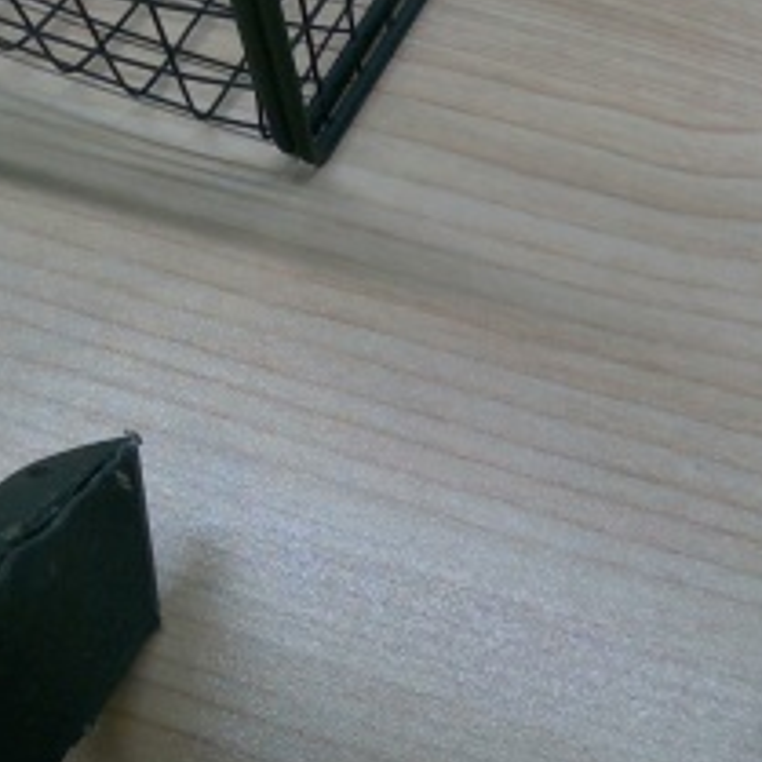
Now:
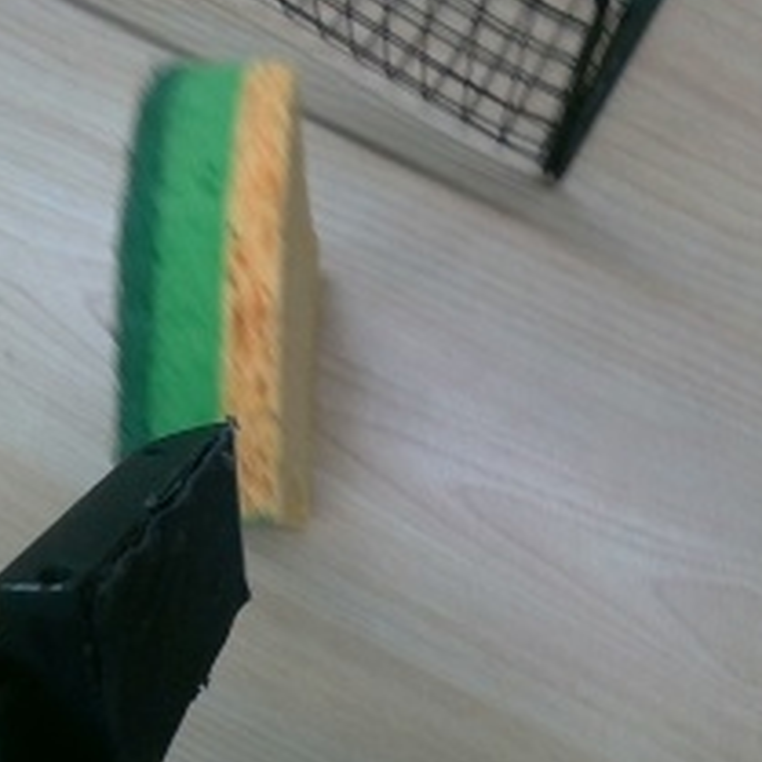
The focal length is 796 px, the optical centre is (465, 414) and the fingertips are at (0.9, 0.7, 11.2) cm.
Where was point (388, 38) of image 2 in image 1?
[21, 3]
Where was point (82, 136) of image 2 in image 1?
out of view
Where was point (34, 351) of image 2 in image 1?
out of view
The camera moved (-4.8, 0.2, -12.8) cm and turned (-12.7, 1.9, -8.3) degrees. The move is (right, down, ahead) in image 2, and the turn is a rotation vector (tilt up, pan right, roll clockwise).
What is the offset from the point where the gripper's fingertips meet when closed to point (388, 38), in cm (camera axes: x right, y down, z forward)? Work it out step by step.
Same point in image 1: (21, 3)
Lens distortion: small
With the camera's turn undone = (21, 3) rotated by (12.7, -1.9, 8.3) degrees = (-4, -345)
Shift in x = -4 - 388 = -392 px
Pixels from centre = -4 - 465 = -469 px
Depth = (focal length × move right - pixels from centre × move ahead) / shift = (796 × (-4.8) - (-469) × (-12.8)) / (-392) = (-3820.8 - 6003.2) / (-392) = -9824 / (-392) = 25.1 cm
Right of the camera = (x - centre x) × depth / focal length = (388 - 465) × 25.1 / 796 = -2.4 cm
Down from the camera = (y - centre y) × depth / focal length = (38 - 414) × 25.1 / 796 = -11.9 cm
From the fingertips = (right, down, depth) - fingertips = (-2.4, -11.9, 25.1) - (0.9, 0.7, 11.2) = (-3.3, -12.6, 13.9) cm
Between the fingers? no
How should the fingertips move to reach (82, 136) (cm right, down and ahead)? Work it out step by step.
Same point in image 1: out of view, so can't triangulate
Depth ≈ 23.5 cm
Right of the camera = (x - centre x) × depth / focal length = (82 - 465) × 23.5 / 796 = -11.3 cm
Down from the camera = (y - centre y) × depth / focal length = (136 - 414) × 23.5 / 796 = -8.2 cm
From the fingertips = (right, down, depth) - fingertips = (-11.3, -8.2, 23.5) - (0.9, 0.7, 11.2) = (-12.2, -8.9, 12.3) cm
Between the fingers? no
